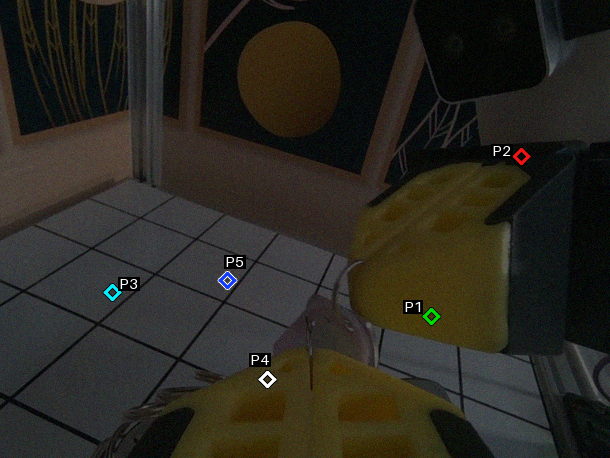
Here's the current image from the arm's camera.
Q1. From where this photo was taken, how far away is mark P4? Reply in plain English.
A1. It's about 75 millimetres away.

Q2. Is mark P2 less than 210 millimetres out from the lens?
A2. Yep.

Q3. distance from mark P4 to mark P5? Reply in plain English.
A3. Roughly 448 millimetres.

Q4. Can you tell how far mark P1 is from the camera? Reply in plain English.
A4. Maybe 96 millimetres.

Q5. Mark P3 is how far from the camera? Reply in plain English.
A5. I'd say 449 millimetres.

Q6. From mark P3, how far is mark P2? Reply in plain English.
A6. Around 455 millimetres.

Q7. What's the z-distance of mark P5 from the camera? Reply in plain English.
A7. The depth is 511 millimetres.

